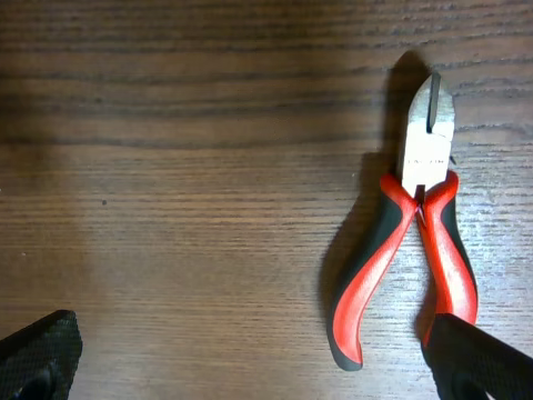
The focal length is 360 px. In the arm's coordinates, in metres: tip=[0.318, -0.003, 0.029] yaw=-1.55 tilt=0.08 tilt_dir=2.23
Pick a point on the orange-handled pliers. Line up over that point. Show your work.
Orange-handled pliers: pixel (425, 173)
Going straight down, the gripper lands at: (260, 245)
Offset right in the picture ≈ 0.048 m
Offset up in the picture ≈ 0.034 m
Picture right, in the arm's axes = (cos(yaw), sin(yaw)) = (cos(-1.55), sin(-1.55)) = (0.021, -1.000)
Picture up, in the arm's axes = (-sin(yaw), cos(yaw)) = (1.000, 0.021)
Move = offset right × picture right + offset up × picture up = 0.048 × (0.021, -1.000) + 0.034 × (1.000, 0.021) = (0.035, -0.047) m
Target = tip + move = (0.318, -0.003) + (0.035, -0.047) = (0.353, -0.050) m
Distance to move = √(0.035² + (-0.047)²) = 0.059 m
Lined up before moving (within 0.02 m)? 0.059 ≥ 0.02, so no
